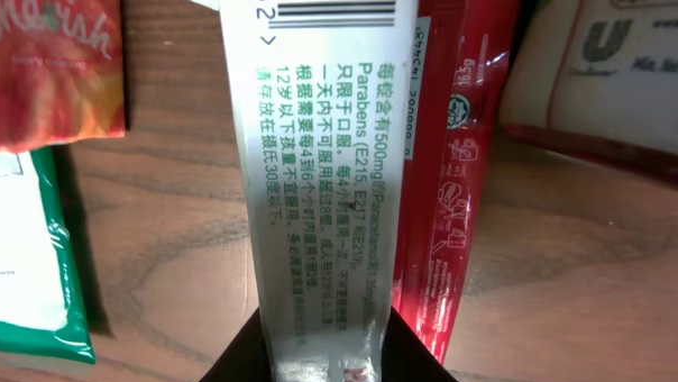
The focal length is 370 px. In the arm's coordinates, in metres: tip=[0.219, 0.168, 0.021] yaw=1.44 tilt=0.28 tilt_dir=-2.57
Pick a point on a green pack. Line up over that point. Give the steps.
Green pack: pixel (21, 299)
Where the gripper would land: (315, 334)
Error right in the picture ≈ -0.123 m
Error up in the picture ≈ -0.015 m (as if seen from straight overhead; perspective puts the point's pixel above the landing spot)
Picture right, in the arm's axes = (cos(yaw), sin(yaw)) = (cos(1.44), sin(1.44)) = (0.130, 0.991)
Picture up, in the arm's axes = (-sin(yaw), cos(yaw)) = (-0.991, 0.130)
Move = error right · picture right + error up · picture up = -0.123 · (0.130, 0.991) + (-0.015) · (-0.991, 0.130) = (-0.001, -0.124) m
New position = tip + move = (0.219, 0.168) + (-0.001, -0.124) = (0.218, 0.044) m
Length of the move = √((-0.001)² + (-0.124)²) = 0.124 m
Lined up before the move (within 0.02 m)? 0.124 ≥ 0.02, so no
